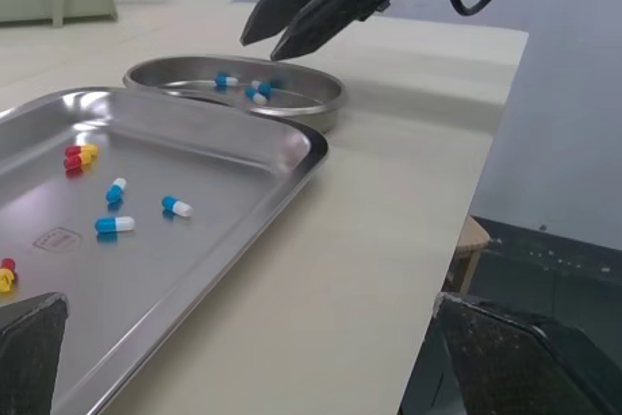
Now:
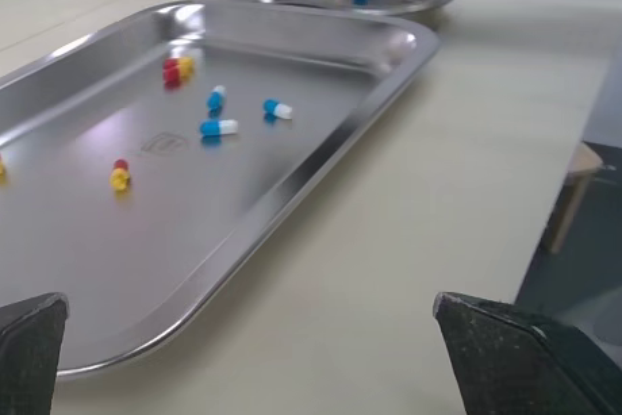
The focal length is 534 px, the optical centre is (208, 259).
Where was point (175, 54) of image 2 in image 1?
[79, 140]
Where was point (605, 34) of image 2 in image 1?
[478, 142]
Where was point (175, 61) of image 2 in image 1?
[78, 148]
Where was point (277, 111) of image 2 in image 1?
[176, 208]
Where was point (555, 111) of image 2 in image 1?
[436, 217]
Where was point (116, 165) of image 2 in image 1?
[2, 265]
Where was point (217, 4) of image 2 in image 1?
[123, 93]
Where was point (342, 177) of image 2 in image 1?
[237, 282]
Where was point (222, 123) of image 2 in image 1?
[119, 220]
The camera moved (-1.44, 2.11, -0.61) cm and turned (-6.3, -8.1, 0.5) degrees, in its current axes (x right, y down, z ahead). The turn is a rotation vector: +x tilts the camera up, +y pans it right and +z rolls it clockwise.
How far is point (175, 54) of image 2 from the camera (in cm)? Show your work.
In image 1: (79, 140)
Lens distortion: small
Without the rotation = (79, 140) rotated by (6.3, 8.1, -0.5) degrees = (153, 81)
Disparity in y = 81 - 54 = 27 px
Pixels from centre = 81 - 259 = -178 px
Depth = (focal length · move down - pixels from centre · move ahead) / disparity = (534 · 2.11 - (-178) · (-0.61)) / 27 = (1126.74 - 108.58) / 27 = 1018.16 / 27 = 37.7 cm
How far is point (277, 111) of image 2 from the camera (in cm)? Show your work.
In image 1: (176, 208)
Lens distortion: small
Without the rotation = (176, 208) rotated by (6.3, 8.1, -0.5) degrees = (251, 148)
Disparity in y = 148 - 111 = 37 px
Pixels from centre = 148 - 259 = -111 px
Depth = (focal length · move down - pixels from centre · move ahead) / disparity = (534 · 2.11 - (-111) · (-0.61)) / 37 = (1126.74 - 67.71) / 37 = 1059.03 / 37 = 28.6 cm
